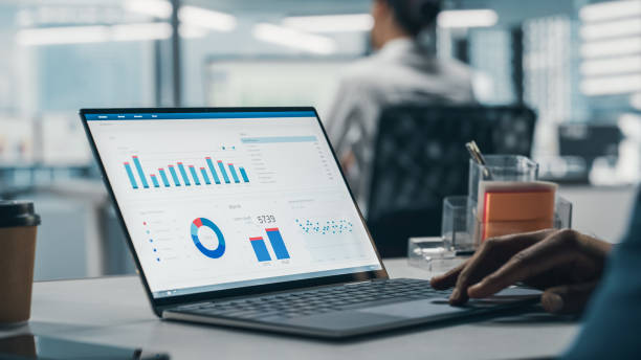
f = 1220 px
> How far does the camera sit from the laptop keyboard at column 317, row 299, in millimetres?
Close to 1083 millimetres.
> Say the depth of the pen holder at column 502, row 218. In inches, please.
Looks like 51.2 inches.
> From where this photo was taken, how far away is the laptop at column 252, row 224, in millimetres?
About 1156 millimetres from the camera.
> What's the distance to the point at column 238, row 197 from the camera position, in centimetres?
Roughly 116.4 centimetres from the viewpoint.
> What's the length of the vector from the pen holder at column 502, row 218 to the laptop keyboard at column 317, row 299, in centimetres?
30.0 centimetres or so.
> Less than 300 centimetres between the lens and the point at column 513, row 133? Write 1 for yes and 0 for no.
1
